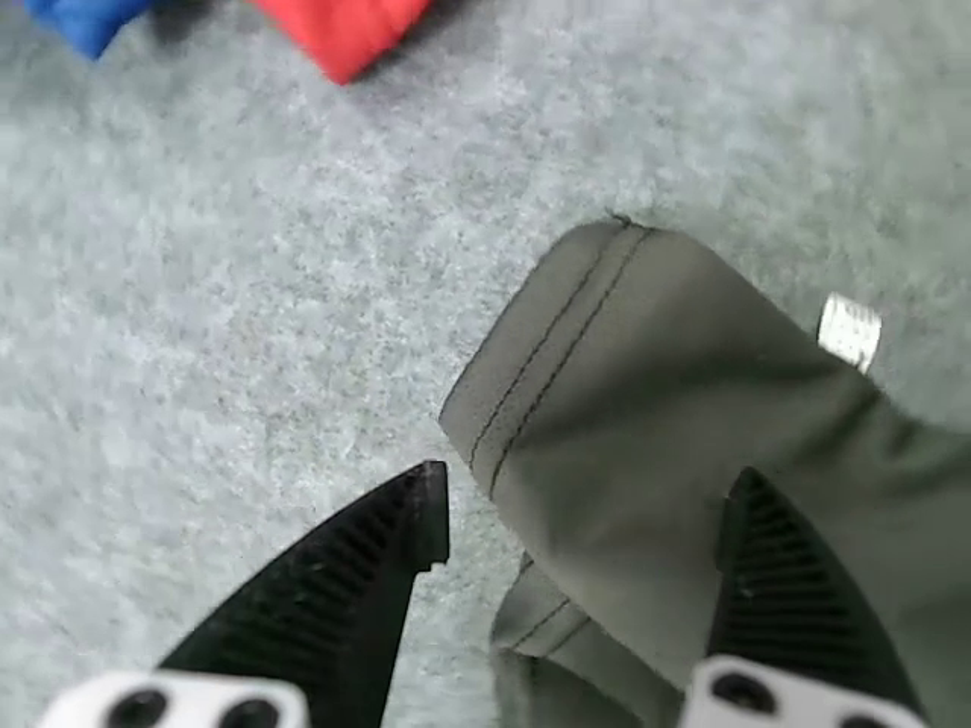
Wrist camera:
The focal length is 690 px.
the small white tag seen at (851, 329) grasp width (inches): 0.6
